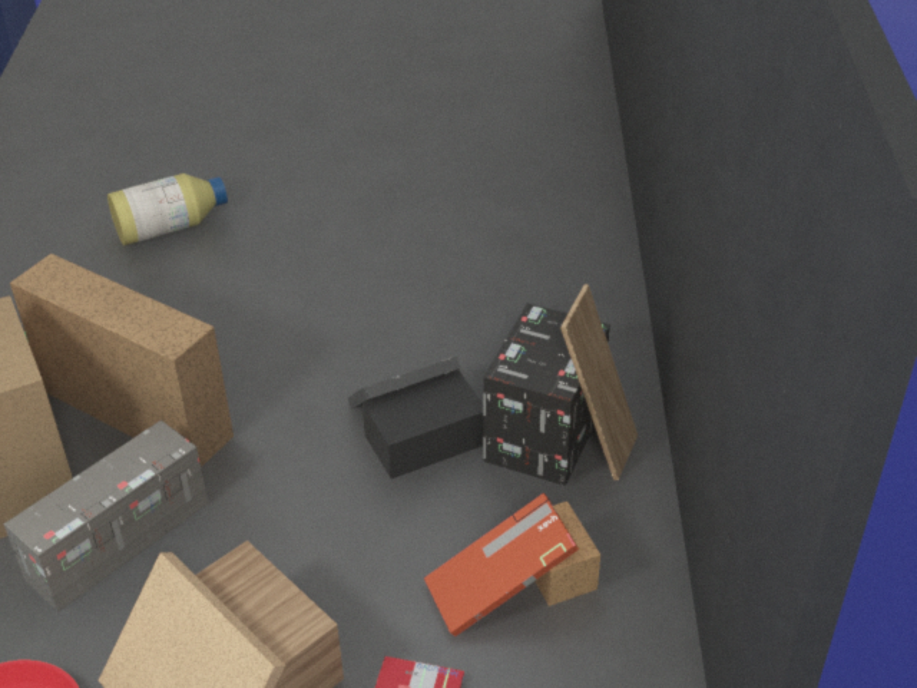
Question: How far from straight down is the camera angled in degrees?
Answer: 48 deg

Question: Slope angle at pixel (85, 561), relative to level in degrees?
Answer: 90 deg

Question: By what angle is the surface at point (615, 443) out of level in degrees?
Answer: 71 deg

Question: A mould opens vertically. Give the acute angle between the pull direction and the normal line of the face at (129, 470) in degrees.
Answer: 0 deg

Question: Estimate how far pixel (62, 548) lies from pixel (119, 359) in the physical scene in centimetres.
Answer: 18.0 cm

